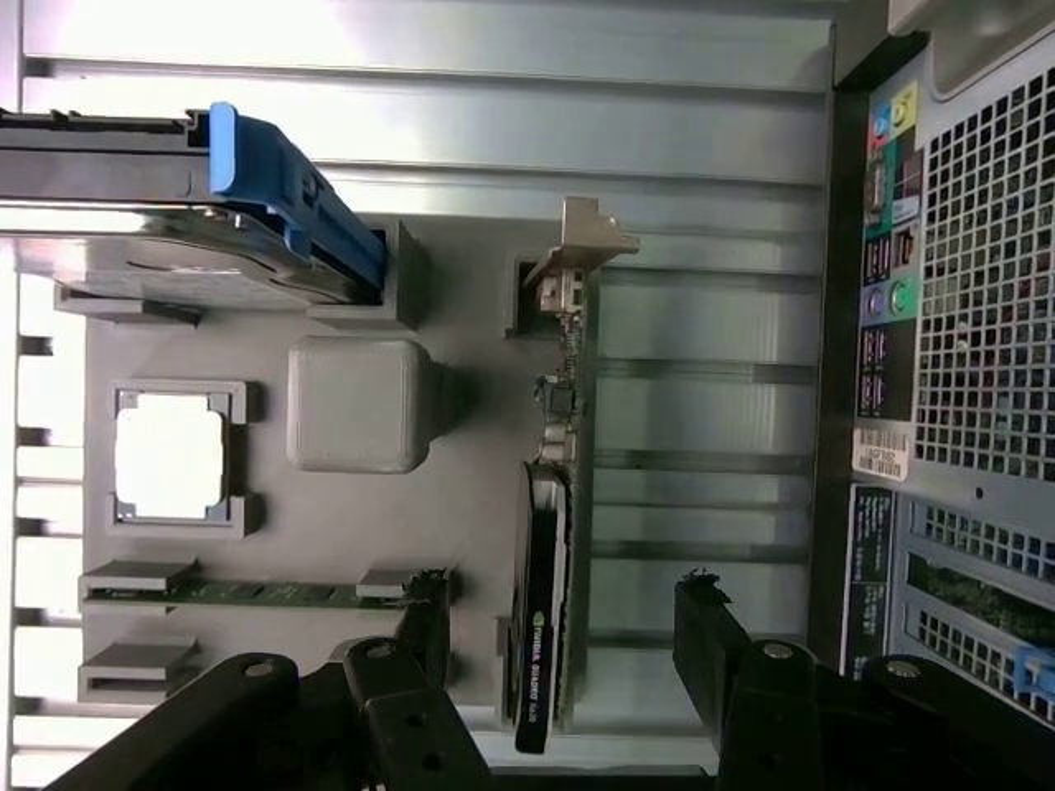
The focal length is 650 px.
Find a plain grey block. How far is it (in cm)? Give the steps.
Position in the image: (355, 404)
Opposite edges: (363, 336), (363, 473)
Span in pixels = 473 - 336 = 137 px
Actual span ≈ 2.9 cm
Distance from the camera = focal length * actual span / span in pixels = 650 * 2.9 / 137 = 13.8 cm
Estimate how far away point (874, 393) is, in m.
0.25
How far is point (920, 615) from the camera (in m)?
0.25
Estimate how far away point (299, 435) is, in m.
0.14
